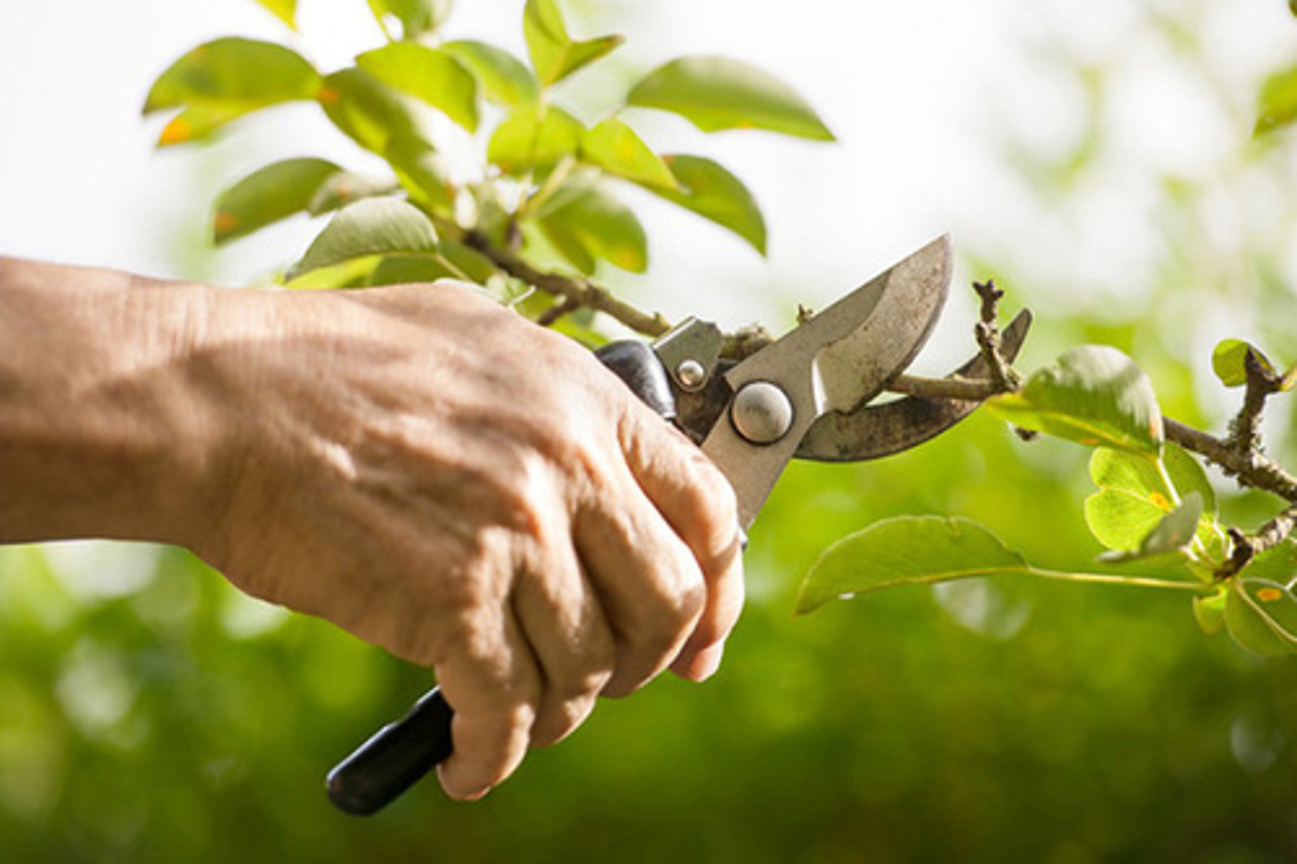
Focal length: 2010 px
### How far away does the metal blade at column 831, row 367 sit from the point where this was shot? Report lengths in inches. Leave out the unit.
19.6

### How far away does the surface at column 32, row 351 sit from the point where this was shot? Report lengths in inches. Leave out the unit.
16.4

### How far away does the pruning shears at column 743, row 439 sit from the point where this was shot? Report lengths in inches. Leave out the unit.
19.8

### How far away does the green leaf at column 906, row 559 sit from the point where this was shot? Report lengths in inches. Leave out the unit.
18.4

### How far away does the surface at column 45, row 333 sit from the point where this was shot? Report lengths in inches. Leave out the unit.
16.5

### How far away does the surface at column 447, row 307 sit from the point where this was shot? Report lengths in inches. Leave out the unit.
17.9

